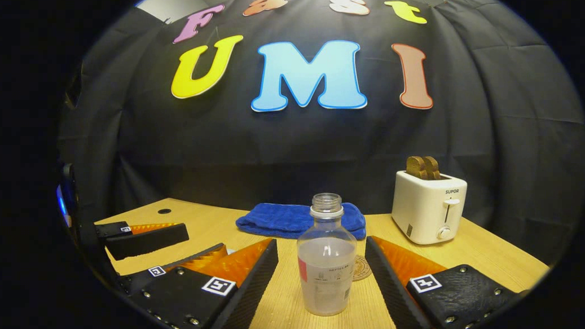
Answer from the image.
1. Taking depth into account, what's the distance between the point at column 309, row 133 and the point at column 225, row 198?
38.2cm
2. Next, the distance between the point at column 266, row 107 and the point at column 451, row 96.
68.5cm
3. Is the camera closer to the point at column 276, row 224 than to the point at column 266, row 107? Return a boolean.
true
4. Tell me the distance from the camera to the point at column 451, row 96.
42.6cm
